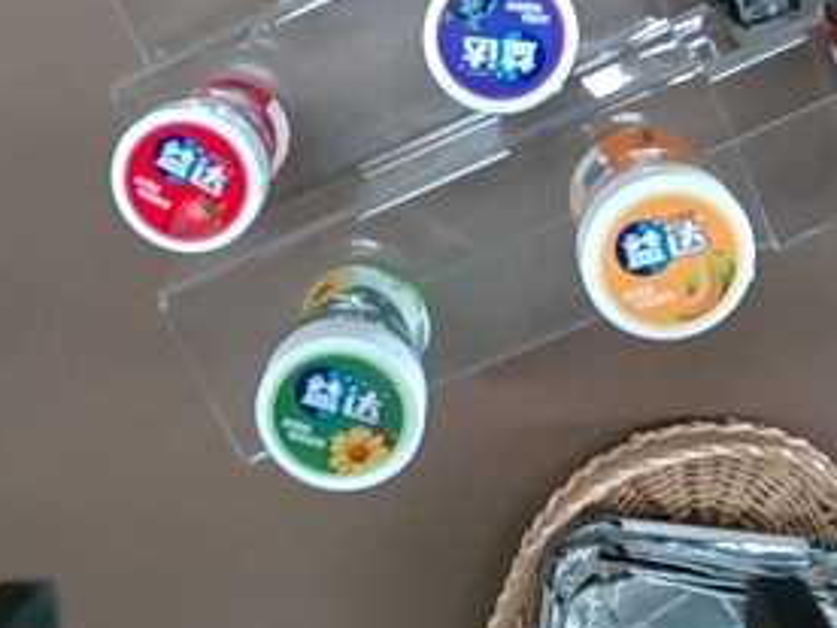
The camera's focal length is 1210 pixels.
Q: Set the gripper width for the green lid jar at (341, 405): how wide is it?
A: 0.052m
